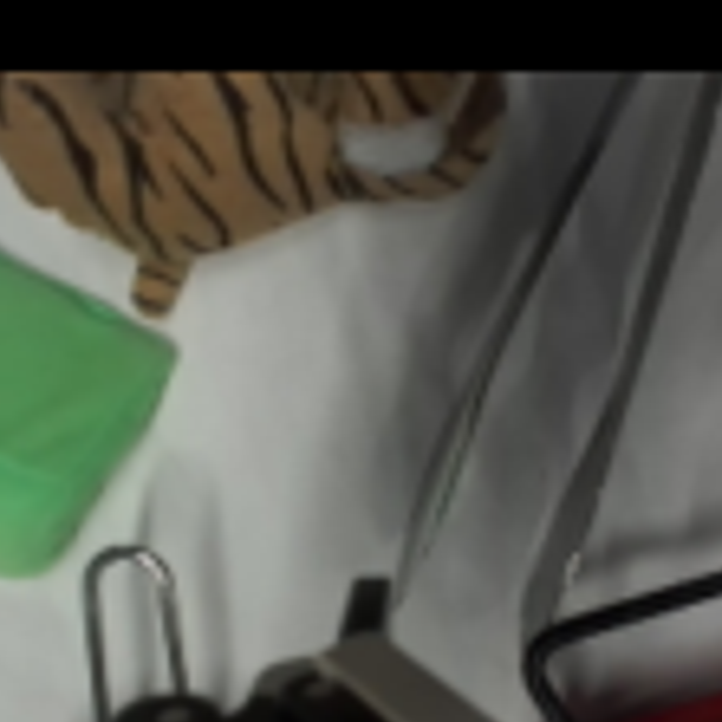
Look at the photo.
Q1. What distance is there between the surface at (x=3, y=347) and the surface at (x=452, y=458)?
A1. Around 14.9 centimetres.

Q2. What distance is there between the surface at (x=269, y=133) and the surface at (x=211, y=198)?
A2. Around 2.5 centimetres.

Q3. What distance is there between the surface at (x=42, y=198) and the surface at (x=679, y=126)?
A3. Around 19.6 centimetres.

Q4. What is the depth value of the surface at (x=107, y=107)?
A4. Approximately 22.3 centimetres.

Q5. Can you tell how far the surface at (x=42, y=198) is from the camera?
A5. About 23.1 centimetres.

